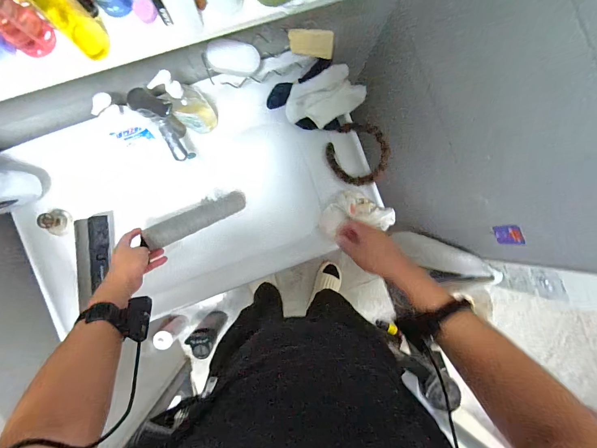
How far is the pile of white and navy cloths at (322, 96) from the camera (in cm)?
69.2
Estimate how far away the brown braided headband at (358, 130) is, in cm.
70.4
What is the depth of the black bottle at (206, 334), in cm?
128.6
